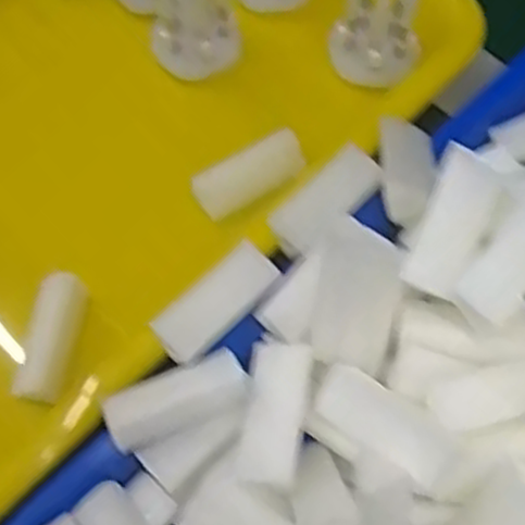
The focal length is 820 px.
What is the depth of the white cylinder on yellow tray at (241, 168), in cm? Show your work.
Endpoints: (197, 202), (300, 145)
True span ≈ 4.8 cm
Span in the image = √((300 - 197)² + (202 - 145)²) = 118 px
Distance from the camera = focal length × true span / span in the image = 820 × 4.8 / 118 = 33.4 cm
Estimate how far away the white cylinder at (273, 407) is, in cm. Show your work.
Endpoints: (288, 344), (261, 485)
True span ≈ 4.7 cm
Span in the image = √((288 - 261)² + (485 - 344)²) = 144 px
Distance from the camera = focal length × true span / span in the image = 820 × 4.7 / 144 = 26.8 cm
